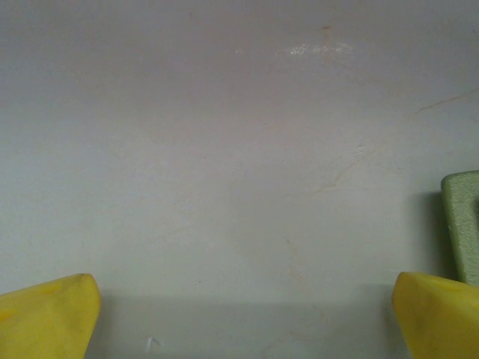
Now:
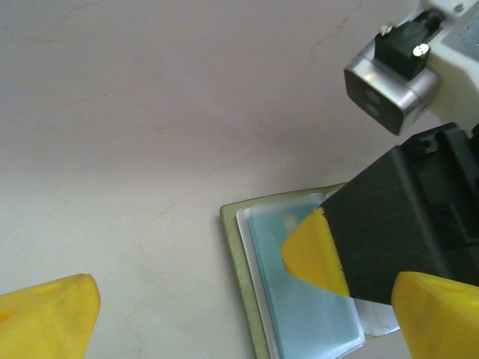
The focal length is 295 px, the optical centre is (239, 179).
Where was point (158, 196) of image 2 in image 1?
[319, 153]
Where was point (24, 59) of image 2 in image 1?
out of view
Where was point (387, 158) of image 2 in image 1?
moved
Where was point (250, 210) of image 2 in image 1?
out of view
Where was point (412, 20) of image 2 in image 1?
moved
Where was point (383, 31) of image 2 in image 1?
moved
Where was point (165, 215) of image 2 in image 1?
[331, 189]
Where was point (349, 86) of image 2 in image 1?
moved
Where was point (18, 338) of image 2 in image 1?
on the gripper
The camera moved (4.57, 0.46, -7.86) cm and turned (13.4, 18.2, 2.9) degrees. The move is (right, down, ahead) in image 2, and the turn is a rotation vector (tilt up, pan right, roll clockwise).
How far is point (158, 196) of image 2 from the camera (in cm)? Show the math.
Same point in image 1: (319, 153)
Lens distortion: small
Without the rotation = (319, 153) rotated by (-13.4, -18.2, -2.9) degrees = (224, 221)
Disparity in x = 224 - 158 = 66 px
Pixels from centre = 224 - 239 = -15 px
Depth = (focal length * move right - pixels from centre * move ahead) / disparity = (295 * 4.57 - (-15) * (-7.86)) / 66 = (1348.15 - 117.9) / 66 = 1230.25 / 66 = 18.6 cm
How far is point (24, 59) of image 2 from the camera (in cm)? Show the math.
Same point in image 1: out of view, so can't triangulate
Estimated depth ~ 18.9 cm
